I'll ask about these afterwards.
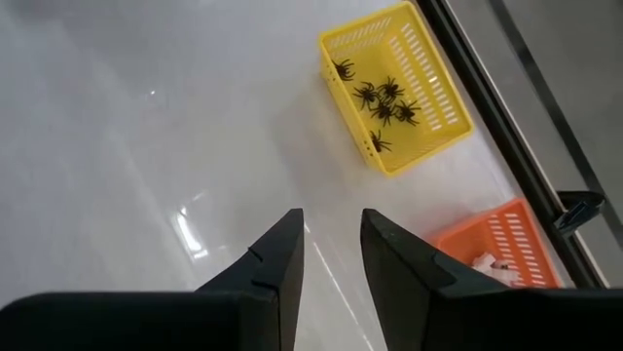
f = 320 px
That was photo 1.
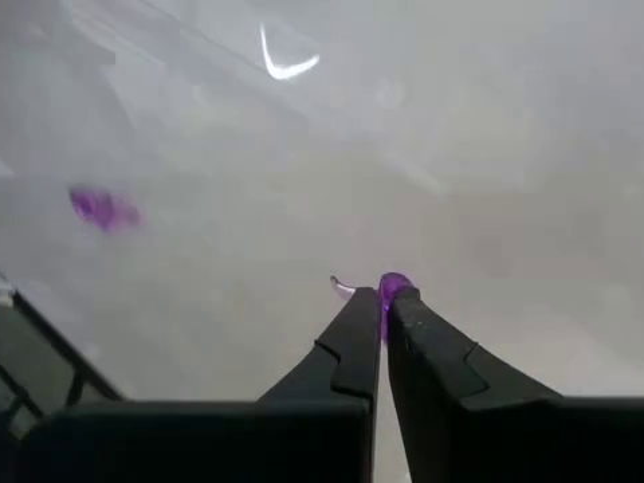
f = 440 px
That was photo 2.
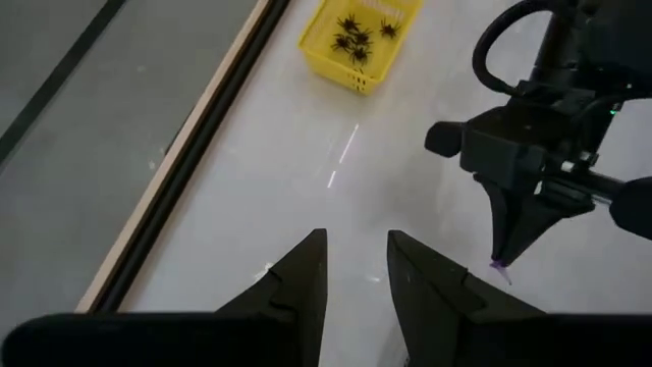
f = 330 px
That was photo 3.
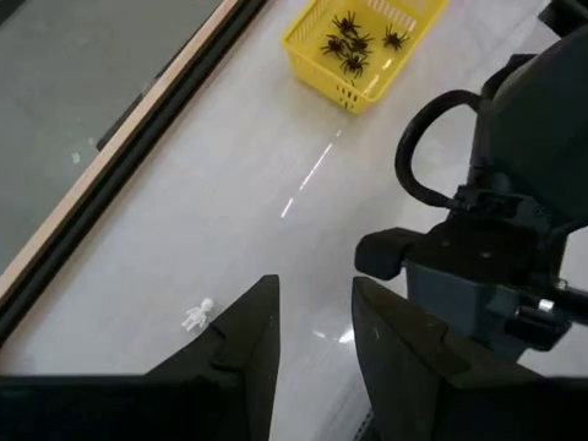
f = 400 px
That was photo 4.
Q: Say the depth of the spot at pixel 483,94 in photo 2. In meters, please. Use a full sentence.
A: The distance between the lens and the spot at pixel 483,94 in photo 2 is 0.159 m.
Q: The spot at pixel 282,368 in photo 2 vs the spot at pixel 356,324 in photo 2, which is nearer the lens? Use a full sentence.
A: The nearer to the camera, of the spot at pixel 282,368 in photo 2 and the spot at pixel 356,324 in photo 2, is the spot at pixel 356,324 in photo 2.
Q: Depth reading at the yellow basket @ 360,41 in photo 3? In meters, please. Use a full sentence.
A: The camera is separated from the yellow basket @ 360,41 in photo 3 by 0.456 m.
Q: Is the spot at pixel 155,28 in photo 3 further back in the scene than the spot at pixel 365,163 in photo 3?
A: yes
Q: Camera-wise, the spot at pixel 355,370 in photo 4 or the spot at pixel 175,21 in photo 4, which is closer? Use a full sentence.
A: Comparing the spot at pixel 355,370 in photo 4 and the spot at pixel 175,21 in photo 4, the smaller distance from the camera belongs to the spot at pixel 355,370 in photo 4.
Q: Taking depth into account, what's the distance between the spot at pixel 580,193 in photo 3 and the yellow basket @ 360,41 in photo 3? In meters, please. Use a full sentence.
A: Going straight from the spot at pixel 580,193 in photo 3 to the yellow basket @ 360,41 in photo 3 covers 0.335 m.
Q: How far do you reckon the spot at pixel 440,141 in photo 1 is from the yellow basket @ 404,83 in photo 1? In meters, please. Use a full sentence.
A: As the crow flies, the spot at pixel 440,141 in photo 1 to the yellow basket @ 404,83 in photo 1 is 0.086 m.
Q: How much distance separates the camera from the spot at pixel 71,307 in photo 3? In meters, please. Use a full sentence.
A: The spot at pixel 71,307 in photo 3 appears at a camera distance of 1.153 m.
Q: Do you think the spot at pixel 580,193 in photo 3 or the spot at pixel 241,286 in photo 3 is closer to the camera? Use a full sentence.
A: Of the spot at pixel 580,193 in photo 3 and the spot at pixel 241,286 in photo 3, the shallower in depth is the spot at pixel 580,193 in photo 3.
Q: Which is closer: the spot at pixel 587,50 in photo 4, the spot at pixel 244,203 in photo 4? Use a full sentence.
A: Looking at the spot at pixel 587,50 in photo 4 and the spot at pixel 244,203 in photo 4, what sits nearer the lens is the spot at pixel 587,50 in photo 4.
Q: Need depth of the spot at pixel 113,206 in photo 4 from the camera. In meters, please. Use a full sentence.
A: The spot at pixel 113,206 in photo 4 appears at a camera distance of 0.392 m.
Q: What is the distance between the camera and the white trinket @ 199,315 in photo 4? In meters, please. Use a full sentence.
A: Looking through the camera, the white trinket @ 199,315 in photo 4 is about 0.368 m away.
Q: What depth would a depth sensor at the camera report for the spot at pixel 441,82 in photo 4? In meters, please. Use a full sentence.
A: From where the picture was taken, the spot at pixel 441,82 in photo 4 is about 0.457 m away.
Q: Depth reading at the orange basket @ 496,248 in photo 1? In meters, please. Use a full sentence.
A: Looking through the camera, the orange basket @ 496,248 in photo 1 is about 0.367 m away.
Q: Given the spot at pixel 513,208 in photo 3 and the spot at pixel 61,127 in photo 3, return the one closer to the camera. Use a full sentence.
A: Of the spot at pixel 513,208 in photo 3 and the spot at pixel 61,127 in photo 3, the lower depth value goes to the spot at pixel 513,208 in photo 3.
